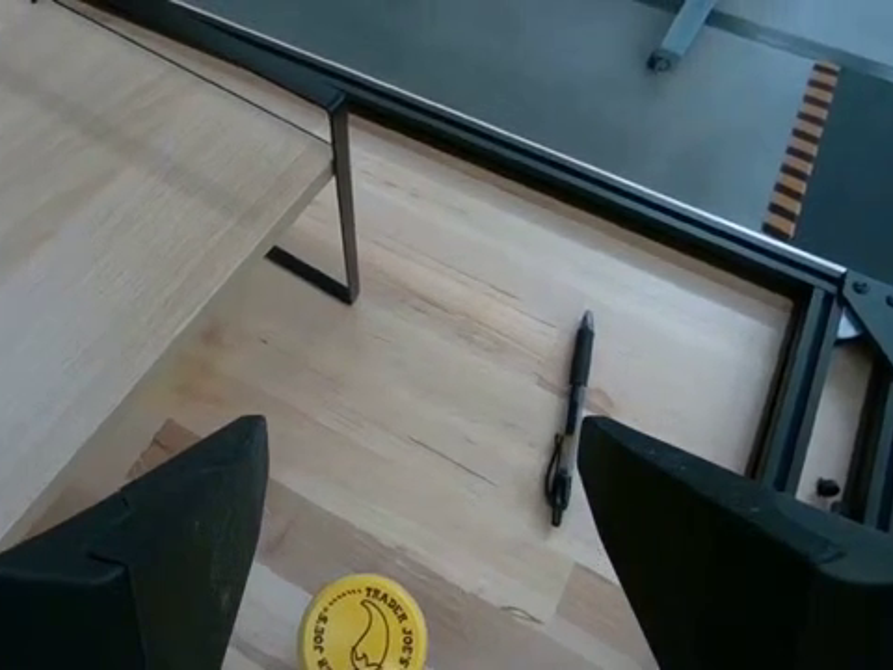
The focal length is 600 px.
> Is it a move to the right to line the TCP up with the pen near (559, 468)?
yes
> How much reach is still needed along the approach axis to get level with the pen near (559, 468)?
21 cm
